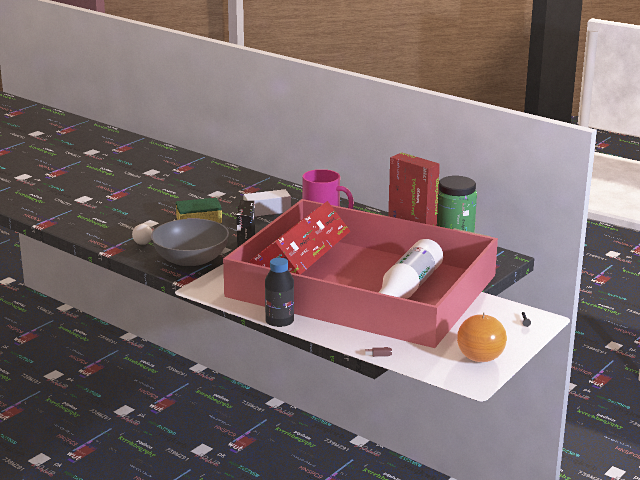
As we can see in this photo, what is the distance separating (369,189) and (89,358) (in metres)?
1.07

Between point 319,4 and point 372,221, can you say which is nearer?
point 372,221

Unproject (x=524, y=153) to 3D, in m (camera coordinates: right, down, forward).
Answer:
(0.412, -0.174, 2.435)

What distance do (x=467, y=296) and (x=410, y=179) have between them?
27.7 cm

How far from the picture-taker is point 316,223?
220.9cm

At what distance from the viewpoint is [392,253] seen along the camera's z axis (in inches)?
90.48

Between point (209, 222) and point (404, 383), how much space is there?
776 mm

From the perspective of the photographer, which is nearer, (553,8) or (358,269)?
(358,269)

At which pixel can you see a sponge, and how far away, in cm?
[199,209], 240.4 cm

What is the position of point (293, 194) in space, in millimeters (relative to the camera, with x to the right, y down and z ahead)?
(-56, -97, 2568)

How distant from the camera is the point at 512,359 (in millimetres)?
1948

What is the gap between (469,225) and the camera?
2300mm

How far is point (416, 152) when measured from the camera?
2.61 meters

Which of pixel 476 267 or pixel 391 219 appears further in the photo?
pixel 391 219

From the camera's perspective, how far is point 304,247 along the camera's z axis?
84.64 inches

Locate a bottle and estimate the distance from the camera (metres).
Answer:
[279, 294], 2.016 metres

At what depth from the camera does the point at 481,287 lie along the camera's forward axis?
84.92 inches

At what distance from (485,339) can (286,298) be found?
1.132 feet

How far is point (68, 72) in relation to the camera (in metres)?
3.27
